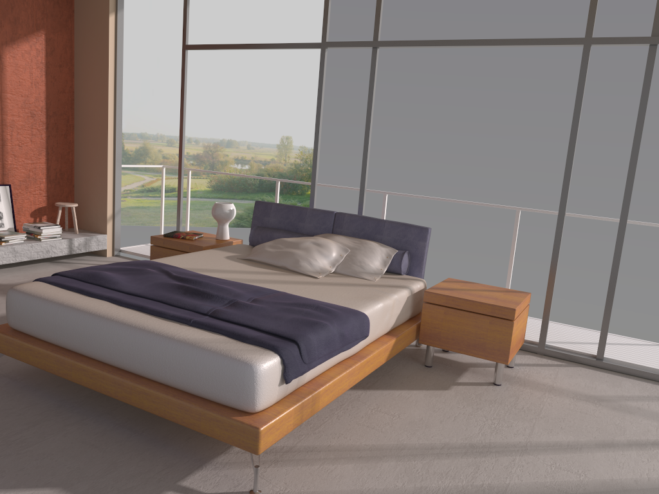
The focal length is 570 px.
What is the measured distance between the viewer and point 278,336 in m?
2.80

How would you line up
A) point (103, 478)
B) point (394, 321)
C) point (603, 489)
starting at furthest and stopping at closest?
point (394, 321) → point (603, 489) → point (103, 478)

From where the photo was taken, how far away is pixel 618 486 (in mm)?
2765

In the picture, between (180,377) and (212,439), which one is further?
(212,439)

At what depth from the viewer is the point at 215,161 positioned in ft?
77.8

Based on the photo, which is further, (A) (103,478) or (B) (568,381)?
(B) (568,381)

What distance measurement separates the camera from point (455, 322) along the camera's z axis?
3908 mm

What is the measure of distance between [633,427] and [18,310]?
12.0 ft

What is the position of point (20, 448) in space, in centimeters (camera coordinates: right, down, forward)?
(-145, 95, 269)

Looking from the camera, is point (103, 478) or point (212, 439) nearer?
point (103, 478)

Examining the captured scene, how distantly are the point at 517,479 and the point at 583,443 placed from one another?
65cm

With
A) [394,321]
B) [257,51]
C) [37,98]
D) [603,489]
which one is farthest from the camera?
[257,51]

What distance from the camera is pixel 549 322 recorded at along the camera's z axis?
206 inches

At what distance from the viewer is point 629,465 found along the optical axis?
2971 mm

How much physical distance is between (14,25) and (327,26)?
339 centimetres

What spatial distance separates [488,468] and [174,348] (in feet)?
5.40

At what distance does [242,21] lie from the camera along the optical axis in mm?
23019

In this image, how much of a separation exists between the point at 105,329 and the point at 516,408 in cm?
245

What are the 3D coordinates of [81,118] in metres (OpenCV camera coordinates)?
(-2.90, -1.50, 6.68)

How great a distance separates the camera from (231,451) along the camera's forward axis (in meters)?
2.80

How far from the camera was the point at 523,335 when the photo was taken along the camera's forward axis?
417cm

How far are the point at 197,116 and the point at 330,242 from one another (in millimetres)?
20144

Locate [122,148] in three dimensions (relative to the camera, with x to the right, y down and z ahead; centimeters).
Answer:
(-809, -386, 2231)
